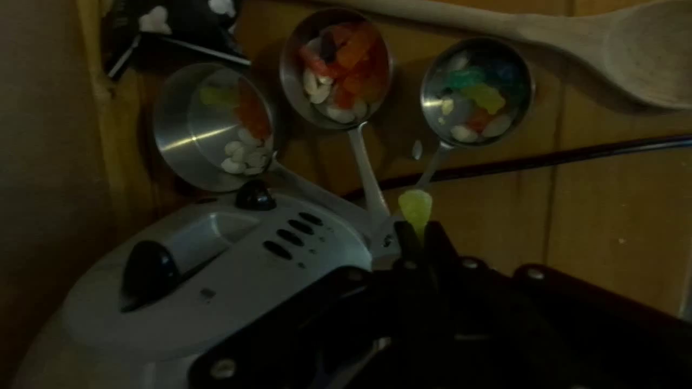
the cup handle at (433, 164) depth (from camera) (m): 0.231
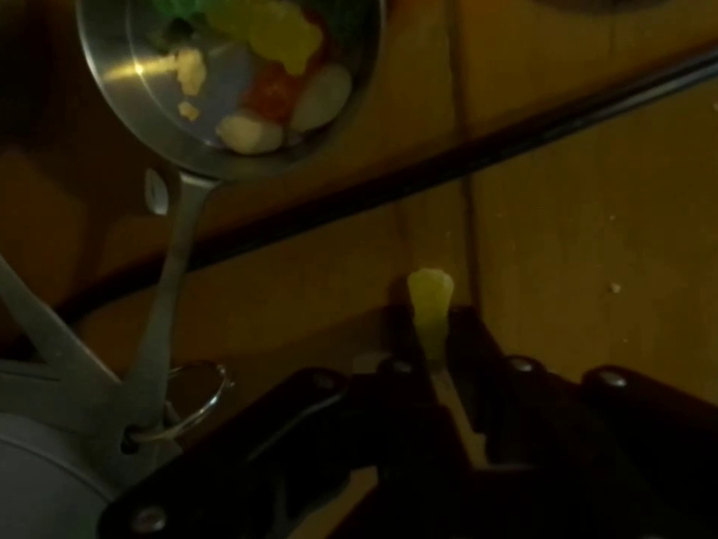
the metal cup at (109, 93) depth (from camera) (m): 0.110
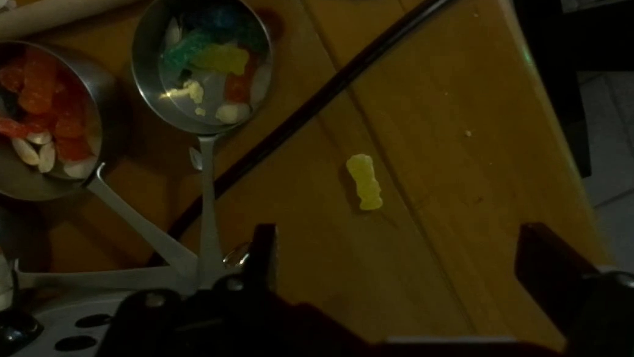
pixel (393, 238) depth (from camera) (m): 0.235
